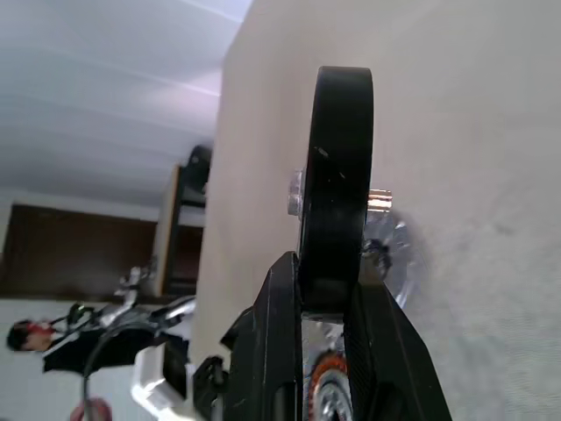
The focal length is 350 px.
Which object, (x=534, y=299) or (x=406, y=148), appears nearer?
(x=534, y=299)

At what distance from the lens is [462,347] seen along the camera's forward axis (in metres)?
0.185

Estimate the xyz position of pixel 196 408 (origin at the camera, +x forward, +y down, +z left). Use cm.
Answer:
(30.6, 17.8, 7.1)

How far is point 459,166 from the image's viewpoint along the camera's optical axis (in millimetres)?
201

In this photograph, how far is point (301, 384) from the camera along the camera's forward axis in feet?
0.201

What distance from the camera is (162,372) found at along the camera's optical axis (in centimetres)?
28.0

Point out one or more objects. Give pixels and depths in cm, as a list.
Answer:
- rotor (335, 194): 7.5 cm

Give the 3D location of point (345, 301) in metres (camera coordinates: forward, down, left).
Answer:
(0.079, 0.021, -0.016)

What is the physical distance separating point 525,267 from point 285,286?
14.5cm

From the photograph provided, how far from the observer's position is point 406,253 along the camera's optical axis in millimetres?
226

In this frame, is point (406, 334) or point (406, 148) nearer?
point (406, 334)

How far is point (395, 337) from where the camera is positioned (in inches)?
2.66

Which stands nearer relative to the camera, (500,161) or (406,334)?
(406,334)

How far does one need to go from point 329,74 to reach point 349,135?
0.020 m

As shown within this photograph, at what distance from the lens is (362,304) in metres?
0.073

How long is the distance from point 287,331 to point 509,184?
0.535 ft

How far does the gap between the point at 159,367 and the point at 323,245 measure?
0.862 feet

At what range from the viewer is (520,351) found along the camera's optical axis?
16.0 cm
